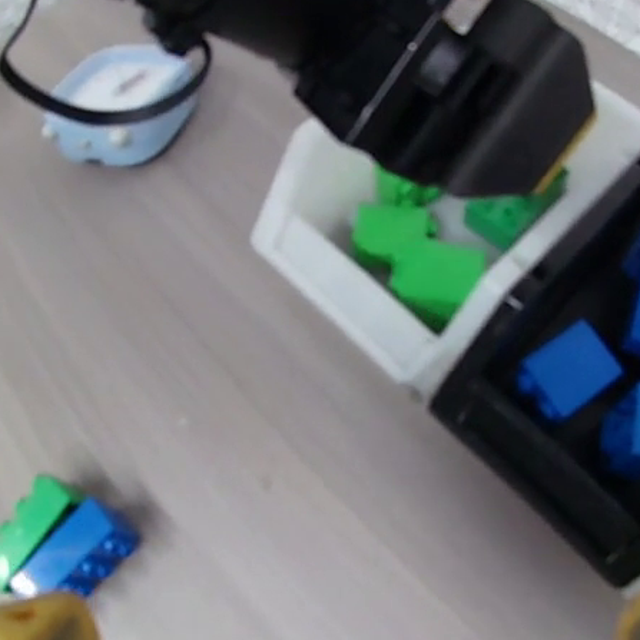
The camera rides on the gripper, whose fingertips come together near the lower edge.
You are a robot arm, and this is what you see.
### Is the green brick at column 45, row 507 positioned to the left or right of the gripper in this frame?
Left

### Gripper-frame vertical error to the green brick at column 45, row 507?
Down 9.5 centimetres

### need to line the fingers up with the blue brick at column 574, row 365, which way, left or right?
Right

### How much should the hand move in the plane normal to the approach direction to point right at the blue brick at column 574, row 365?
Right 9.2 centimetres; down 4.4 centimetres

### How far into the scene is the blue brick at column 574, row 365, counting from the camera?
Roughly 25.9 centimetres

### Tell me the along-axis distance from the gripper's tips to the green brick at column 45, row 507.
Roughly 12.1 centimetres

